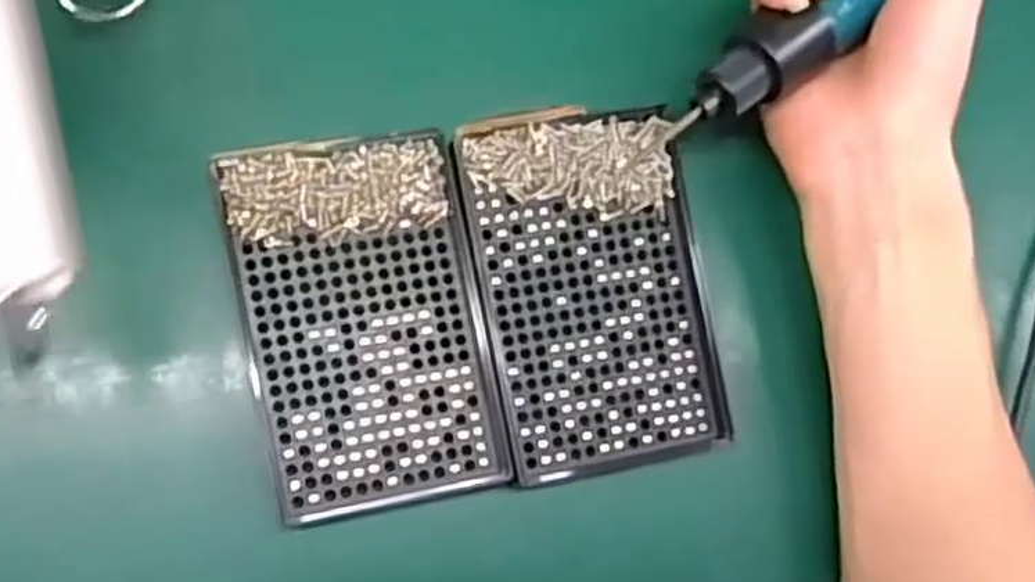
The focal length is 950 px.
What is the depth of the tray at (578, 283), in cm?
36.6
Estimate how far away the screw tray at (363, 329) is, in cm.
35.3
